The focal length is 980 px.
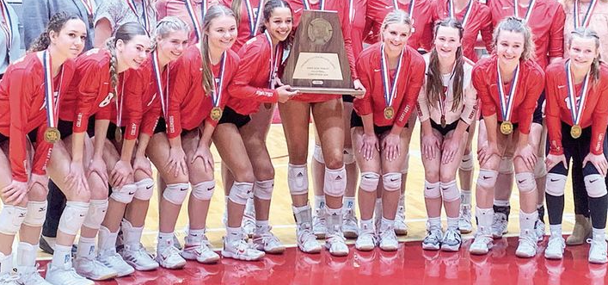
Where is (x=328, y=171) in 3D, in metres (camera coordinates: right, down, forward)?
(0.12, 0.14, 4.85)

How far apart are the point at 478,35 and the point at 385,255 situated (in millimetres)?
1308

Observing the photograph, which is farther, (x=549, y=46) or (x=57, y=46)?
(x=549, y=46)

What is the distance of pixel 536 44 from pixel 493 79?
398mm

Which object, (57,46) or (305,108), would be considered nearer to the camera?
(57,46)

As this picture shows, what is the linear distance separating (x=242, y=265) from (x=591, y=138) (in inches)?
69.1

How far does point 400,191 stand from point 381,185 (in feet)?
0.40

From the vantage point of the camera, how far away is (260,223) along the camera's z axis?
4.87 metres

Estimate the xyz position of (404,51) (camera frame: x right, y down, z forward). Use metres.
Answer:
(0.48, -0.44, 4.65)

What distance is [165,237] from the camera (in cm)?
459

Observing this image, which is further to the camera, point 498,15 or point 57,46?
point 498,15

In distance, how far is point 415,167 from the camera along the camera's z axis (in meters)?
7.38

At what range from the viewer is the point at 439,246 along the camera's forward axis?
4.85 m

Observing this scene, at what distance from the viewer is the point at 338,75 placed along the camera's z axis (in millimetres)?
4579

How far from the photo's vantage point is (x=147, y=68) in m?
4.27

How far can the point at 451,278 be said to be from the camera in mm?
4338

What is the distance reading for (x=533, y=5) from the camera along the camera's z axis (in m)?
4.80

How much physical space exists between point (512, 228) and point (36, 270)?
8.37 feet

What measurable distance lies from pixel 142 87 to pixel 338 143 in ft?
3.44

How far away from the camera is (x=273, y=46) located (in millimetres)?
4625

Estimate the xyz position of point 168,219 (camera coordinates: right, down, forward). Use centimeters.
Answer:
(-62, 35, 456)
